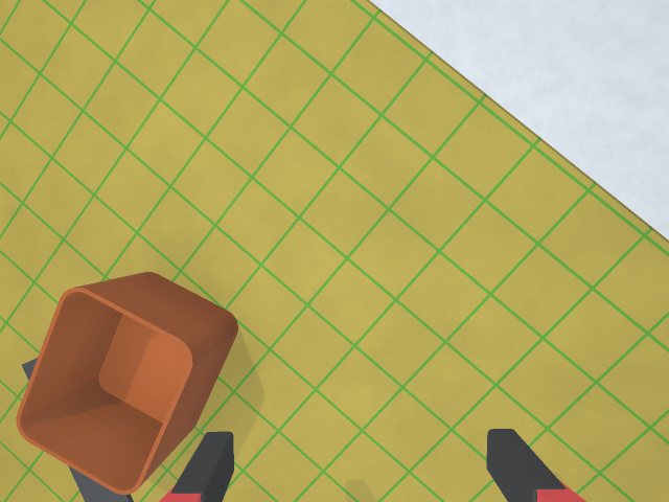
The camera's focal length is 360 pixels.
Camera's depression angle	81 deg
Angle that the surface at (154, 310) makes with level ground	90 deg
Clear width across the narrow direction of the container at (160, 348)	2.7 in
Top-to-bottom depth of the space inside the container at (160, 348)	2.0 in
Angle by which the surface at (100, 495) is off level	0 deg
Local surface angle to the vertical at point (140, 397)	90 deg
